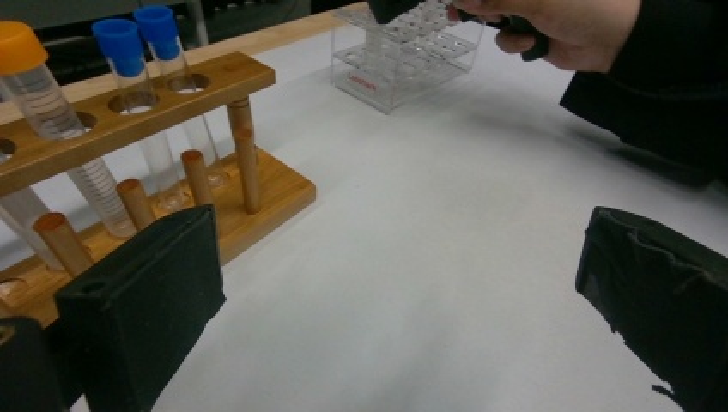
Tell me the distance from the camera to the spot at (407, 64). I need it in cm. Answer: 37.1
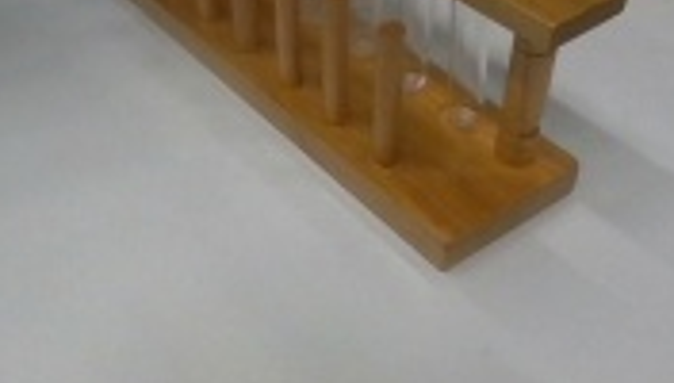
Tell me the distance from the camera to the spot at (304, 47). I need it in cm. Answer: 35.7
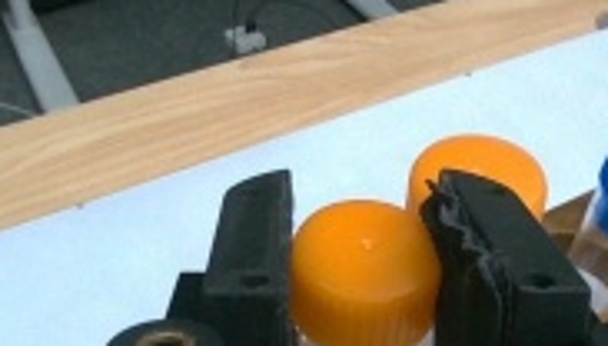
Tell me the distance from the camera to the spot at (529, 111). I need it in cm. Answer: 34.7
